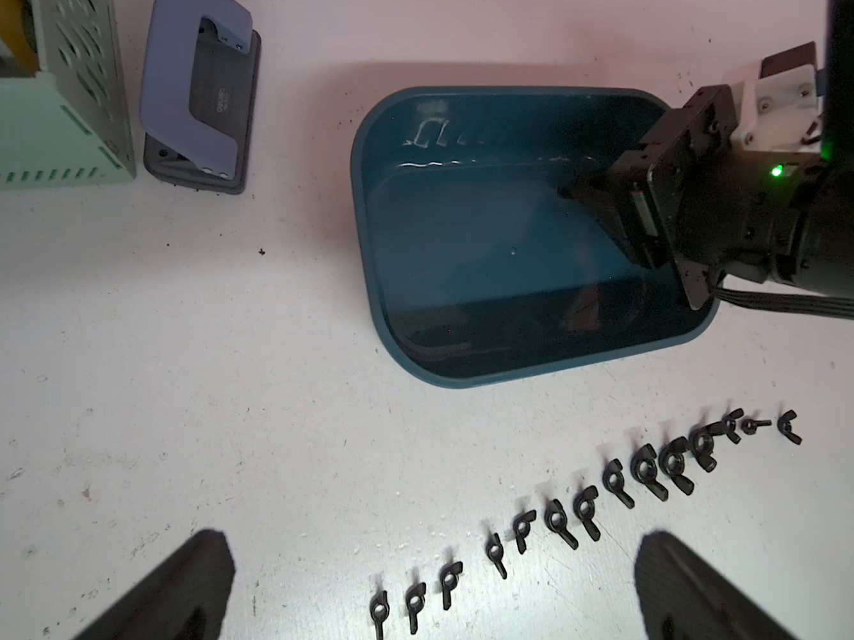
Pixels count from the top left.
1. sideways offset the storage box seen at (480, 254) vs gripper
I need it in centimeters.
right: 3.6 cm
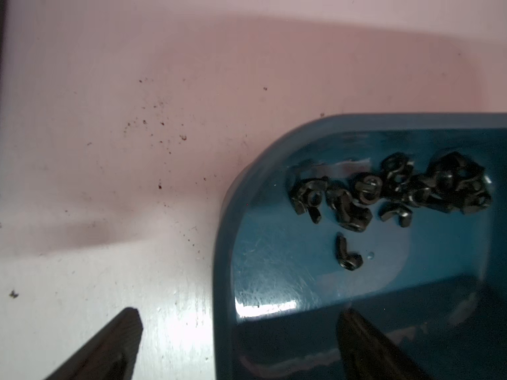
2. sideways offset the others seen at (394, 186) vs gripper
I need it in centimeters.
right: 10.8 cm
